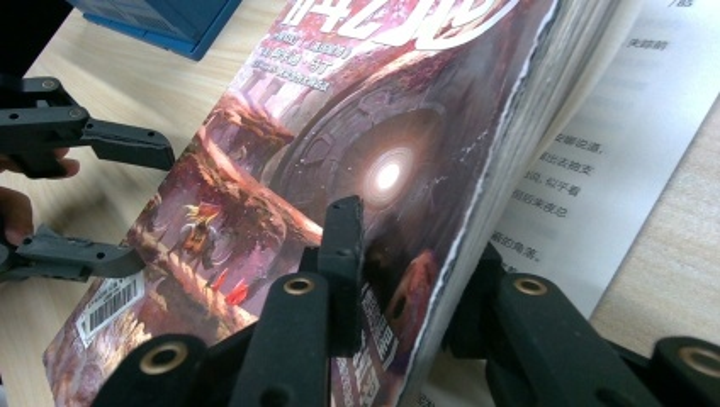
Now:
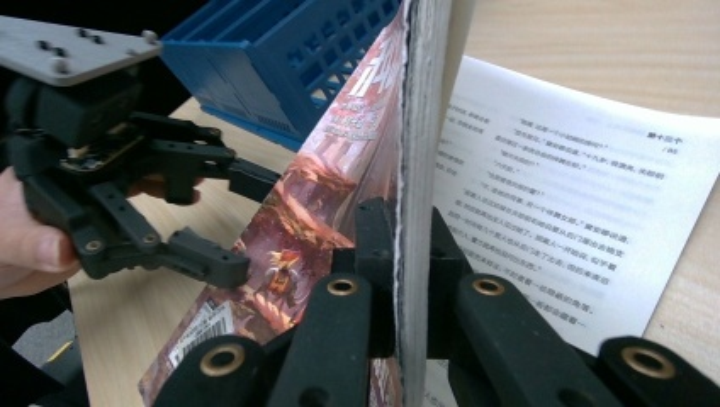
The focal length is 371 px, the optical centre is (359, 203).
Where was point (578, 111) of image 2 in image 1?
out of view
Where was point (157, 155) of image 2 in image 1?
out of view
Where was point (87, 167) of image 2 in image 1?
out of view
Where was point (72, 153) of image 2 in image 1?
out of view
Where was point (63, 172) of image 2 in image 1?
out of view
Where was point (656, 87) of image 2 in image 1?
out of view
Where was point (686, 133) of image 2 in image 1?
out of view
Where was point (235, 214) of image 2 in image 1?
hidden
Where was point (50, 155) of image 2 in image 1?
out of view
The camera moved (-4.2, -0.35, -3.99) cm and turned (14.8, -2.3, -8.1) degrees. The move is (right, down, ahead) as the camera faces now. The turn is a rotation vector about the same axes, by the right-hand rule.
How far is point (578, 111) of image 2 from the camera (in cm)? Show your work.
In image 1: out of view, so can't triangulate
Depth ≈ 21.1 cm
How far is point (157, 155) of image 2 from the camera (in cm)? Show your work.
In image 1: out of view, so can't triangulate
Depth ≈ 22.6 cm
